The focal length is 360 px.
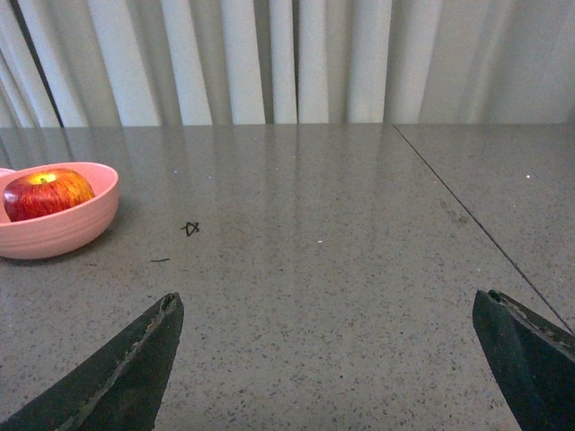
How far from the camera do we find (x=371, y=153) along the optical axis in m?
0.571

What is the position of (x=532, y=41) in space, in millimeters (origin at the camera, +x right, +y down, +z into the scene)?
(457, -333, 663)

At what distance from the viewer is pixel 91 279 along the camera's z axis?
0.306 m

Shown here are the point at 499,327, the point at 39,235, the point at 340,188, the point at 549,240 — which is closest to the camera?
the point at 499,327

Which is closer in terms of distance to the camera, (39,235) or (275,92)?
(39,235)

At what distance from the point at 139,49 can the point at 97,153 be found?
224 millimetres

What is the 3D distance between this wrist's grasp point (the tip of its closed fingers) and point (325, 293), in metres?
0.195

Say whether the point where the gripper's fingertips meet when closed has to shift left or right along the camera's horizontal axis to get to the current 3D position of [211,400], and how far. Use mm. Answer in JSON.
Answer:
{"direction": "left", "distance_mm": 53}

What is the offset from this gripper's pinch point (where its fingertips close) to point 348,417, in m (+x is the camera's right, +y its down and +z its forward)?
(0.026, 0.090, 0.102)

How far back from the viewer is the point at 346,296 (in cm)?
28.6

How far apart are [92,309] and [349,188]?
1.033 ft

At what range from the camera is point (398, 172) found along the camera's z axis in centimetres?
50.2

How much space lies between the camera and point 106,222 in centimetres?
34.3

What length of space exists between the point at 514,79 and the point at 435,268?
0.594m

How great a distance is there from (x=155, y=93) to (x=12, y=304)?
53.9cm

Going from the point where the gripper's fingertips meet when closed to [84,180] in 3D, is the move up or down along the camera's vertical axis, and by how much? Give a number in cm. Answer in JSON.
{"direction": "up", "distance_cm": 6.2}

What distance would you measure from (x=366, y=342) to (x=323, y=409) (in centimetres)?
5.8

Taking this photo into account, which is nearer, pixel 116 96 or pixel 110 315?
pixel 110 315

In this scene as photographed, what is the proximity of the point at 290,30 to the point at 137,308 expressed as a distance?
567mm

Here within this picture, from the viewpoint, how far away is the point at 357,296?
28.6 cm

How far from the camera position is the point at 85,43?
0.676m

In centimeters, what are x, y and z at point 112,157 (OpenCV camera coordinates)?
(-28.3, -10.1, 57.5)

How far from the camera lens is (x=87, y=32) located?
0.665 m

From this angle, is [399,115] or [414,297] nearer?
[414,297]

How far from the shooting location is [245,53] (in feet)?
2.166

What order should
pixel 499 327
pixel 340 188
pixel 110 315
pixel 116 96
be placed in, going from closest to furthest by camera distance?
pixel 499 327, pixel 110 315, pixel 340 188, pixel 116 96

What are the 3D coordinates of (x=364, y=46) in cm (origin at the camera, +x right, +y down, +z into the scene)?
(14.3, -32.6, 66.7)
